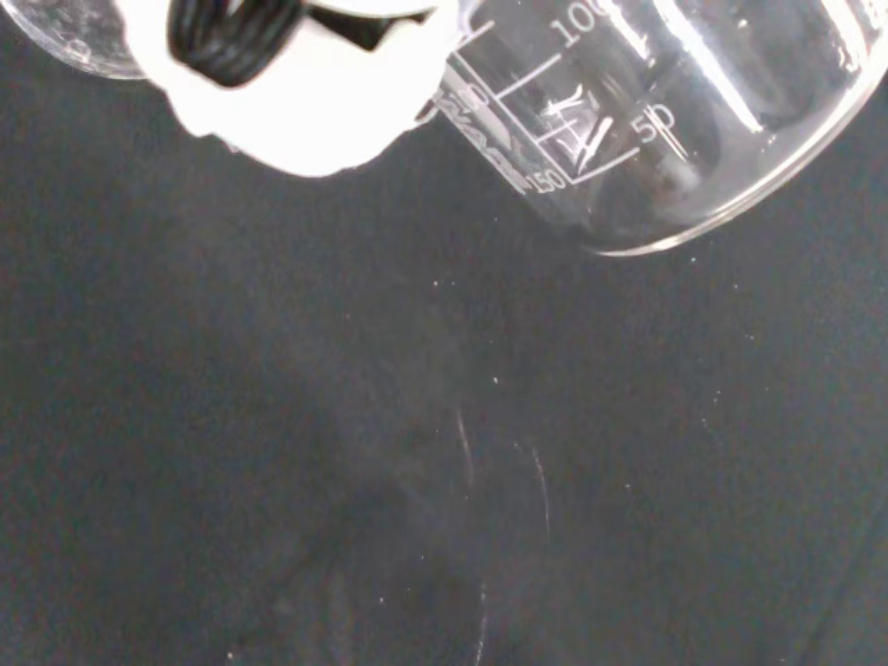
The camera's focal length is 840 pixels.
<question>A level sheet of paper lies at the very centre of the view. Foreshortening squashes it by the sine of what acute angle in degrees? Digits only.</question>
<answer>56</answer>
